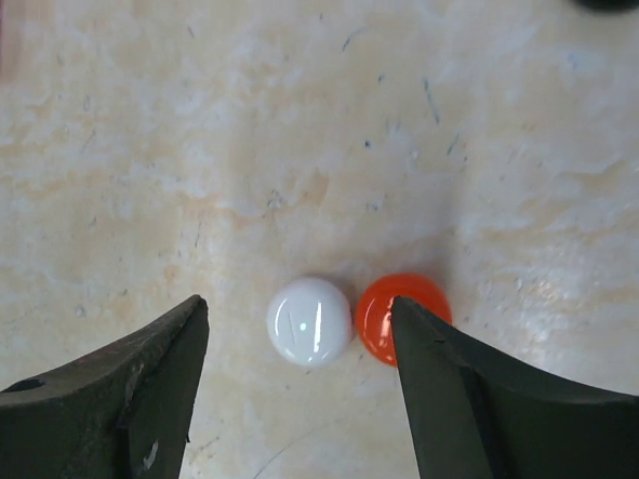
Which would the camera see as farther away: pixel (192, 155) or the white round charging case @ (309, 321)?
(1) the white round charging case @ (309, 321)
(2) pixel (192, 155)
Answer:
2
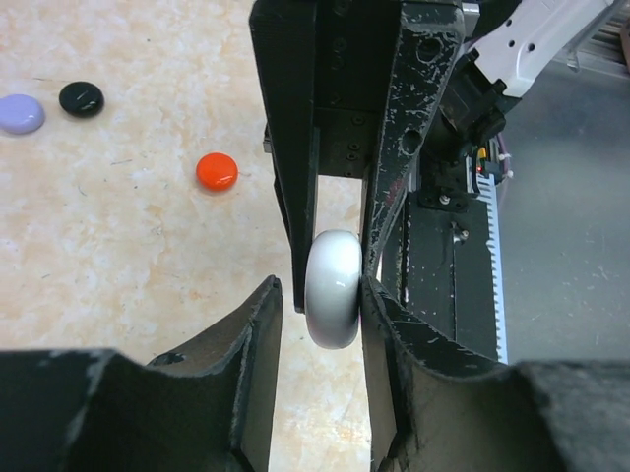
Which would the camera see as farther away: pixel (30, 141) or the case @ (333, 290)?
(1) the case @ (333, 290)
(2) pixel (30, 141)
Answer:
2
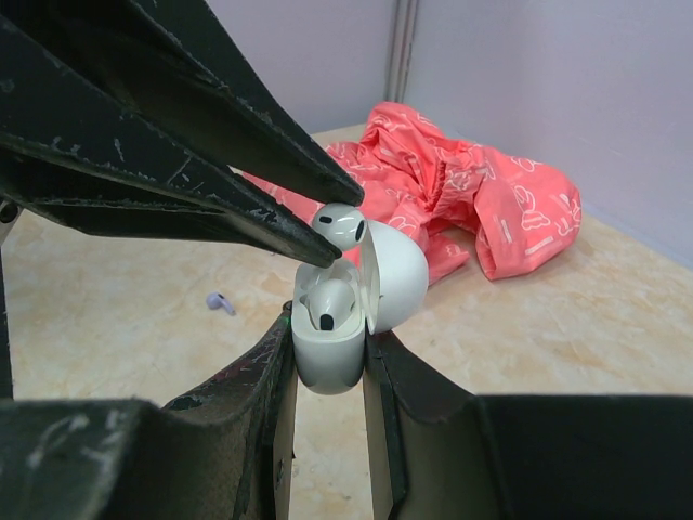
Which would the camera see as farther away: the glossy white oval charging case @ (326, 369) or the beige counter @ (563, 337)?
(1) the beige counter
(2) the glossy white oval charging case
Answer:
1
